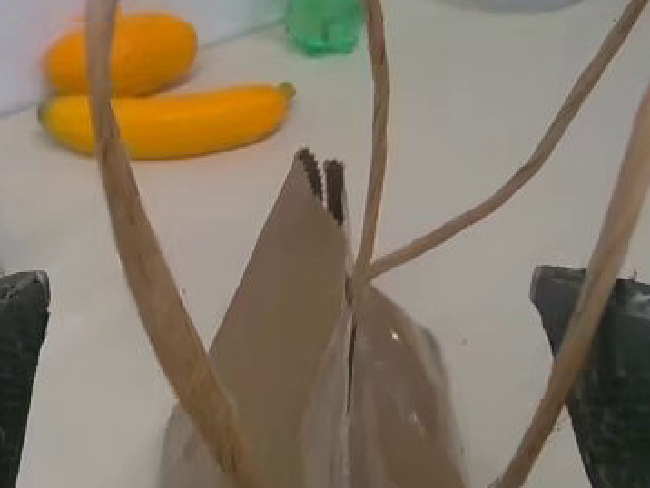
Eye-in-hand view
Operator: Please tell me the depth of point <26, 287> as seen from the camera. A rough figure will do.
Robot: Roughly 9 cm from the viewpoint.
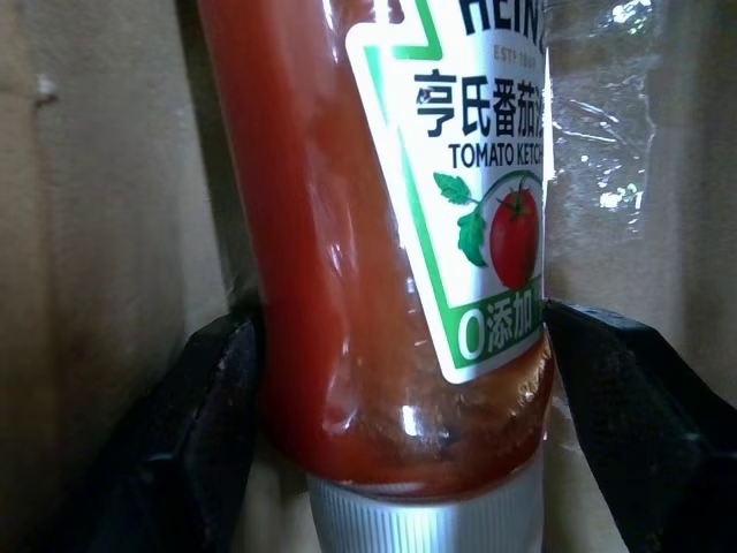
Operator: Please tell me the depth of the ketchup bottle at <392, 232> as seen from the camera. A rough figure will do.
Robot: Roughly 7 cm from the viewpoint.
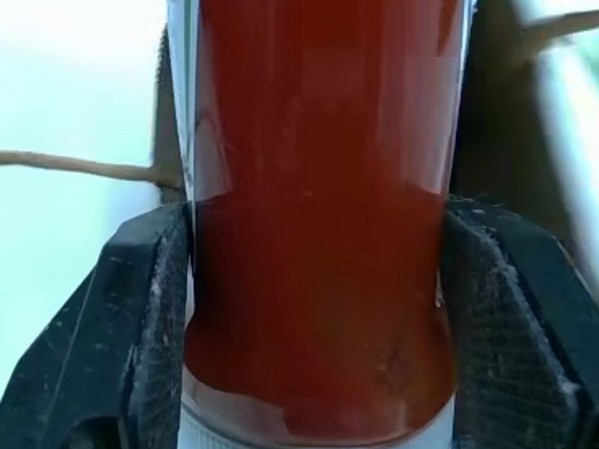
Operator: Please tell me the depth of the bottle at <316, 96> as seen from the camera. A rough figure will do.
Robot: Roughly 7 cm from the viewpoint.
